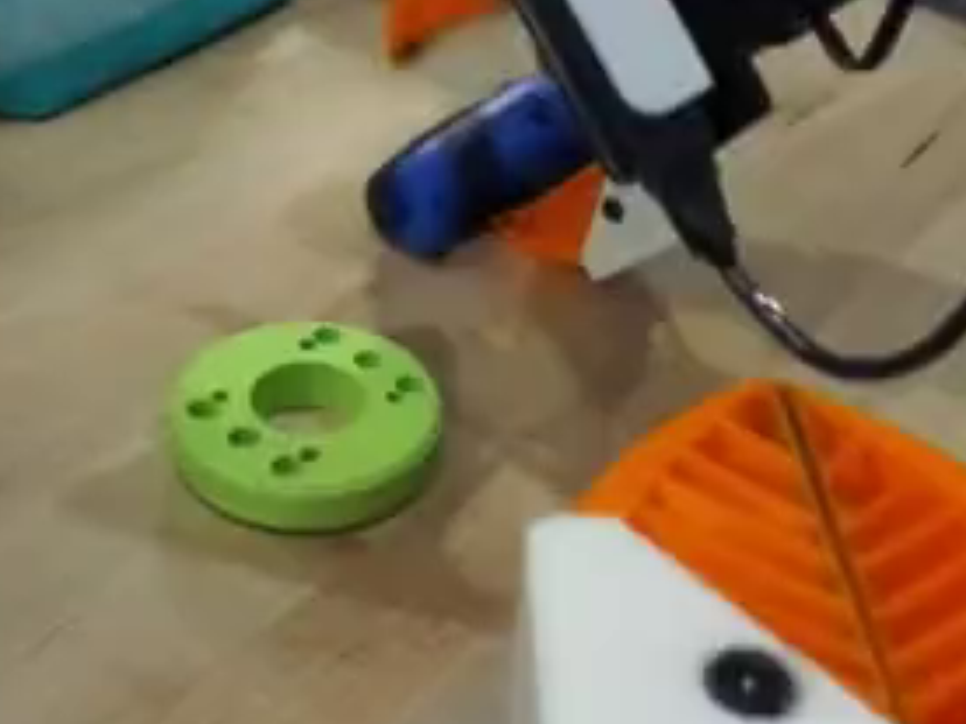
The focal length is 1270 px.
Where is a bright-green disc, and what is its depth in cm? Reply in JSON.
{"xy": [306, 403], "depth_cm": 43.6}
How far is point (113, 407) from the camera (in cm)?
43.4
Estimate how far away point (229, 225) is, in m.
0.53
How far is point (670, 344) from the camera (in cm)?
49.5
